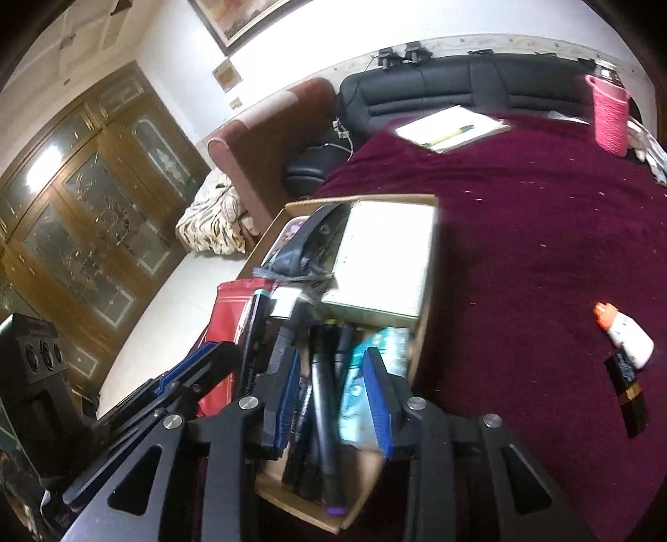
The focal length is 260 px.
How far does the maroon tablecloth near (521, 234) lie from the point of view of this shot (cm)?
=> Approx. 21.0 cm
Which one is more distant from the lens: point (189, 106) or point (409, 422)?
=> Point (189, 106)
Between the maroon tablecloth near (521, 234) and point (409, 422), how far is it (cm)?
=> Approx. 24.6 cm
Estimate depth: point (496, 222). Give it in cm.
=> Approx. 23.5 cm
Find the distance between point (361, 496) and point (189, 106). Give it in cm.
=> Approx. 339.9 cm
Which is the more faraway one, point (361, 496) or point (131, 305)?
=> Point (131, 305)
Say the depth of point (430, 274). Give it in cm.
=> Approx. 18.1 cm
How much distance separates the camera from point (320, 485) (cm)?
=> Approx. 13.7 cm
